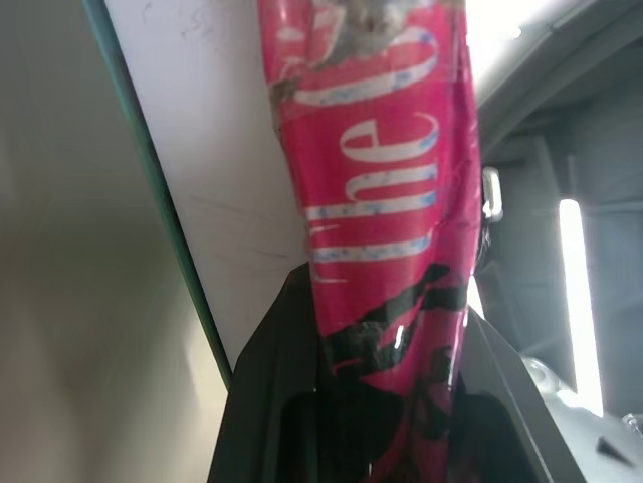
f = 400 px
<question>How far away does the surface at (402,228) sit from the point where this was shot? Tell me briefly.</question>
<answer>About 0.06 m.</answer>
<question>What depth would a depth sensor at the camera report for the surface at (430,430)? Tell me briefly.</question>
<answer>0.06 m from the camera.</answer>
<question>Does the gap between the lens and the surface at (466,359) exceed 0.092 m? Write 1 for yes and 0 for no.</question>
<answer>0</answer>
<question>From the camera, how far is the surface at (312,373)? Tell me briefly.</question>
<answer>0.06 m or so.</answer>
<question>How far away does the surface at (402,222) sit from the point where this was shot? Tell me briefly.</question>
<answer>Its depth is about 0.06 m.</answer>
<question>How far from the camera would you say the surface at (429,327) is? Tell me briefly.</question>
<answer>The camera is 0.06 m from the surface at (429,327).</answer>
